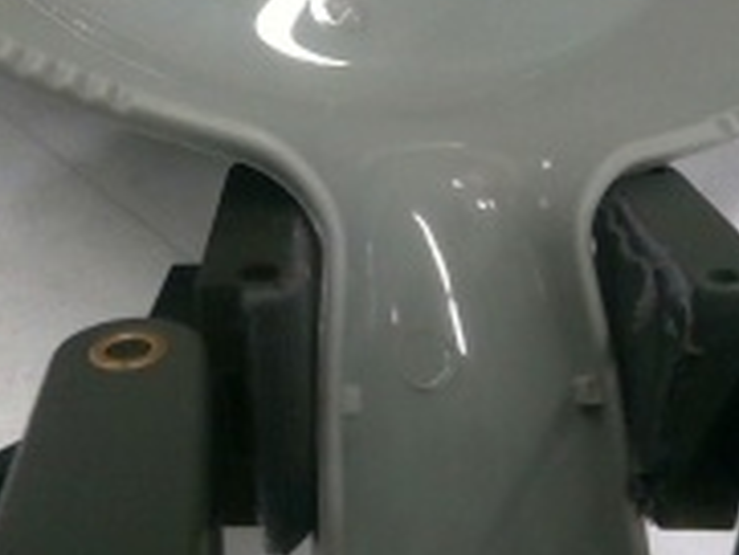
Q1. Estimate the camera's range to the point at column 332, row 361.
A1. It's 8.5cm away.

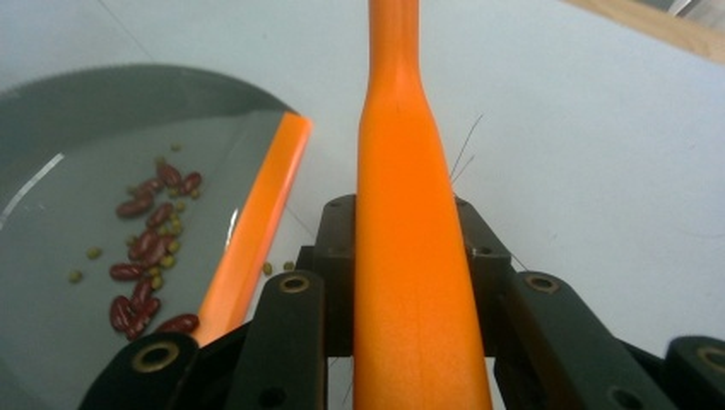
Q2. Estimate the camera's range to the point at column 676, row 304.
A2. It's 16.1cm away.

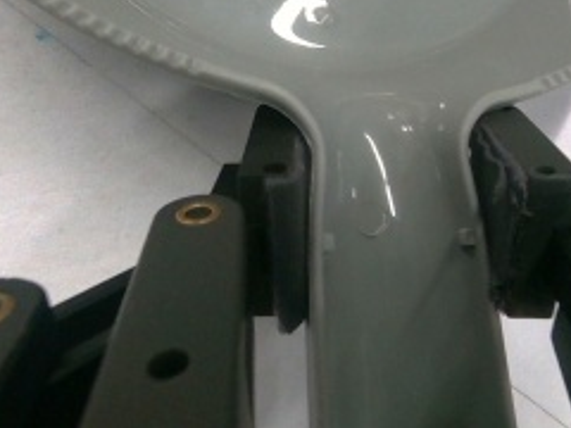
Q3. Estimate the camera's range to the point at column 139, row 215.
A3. It's 11.5cm away.

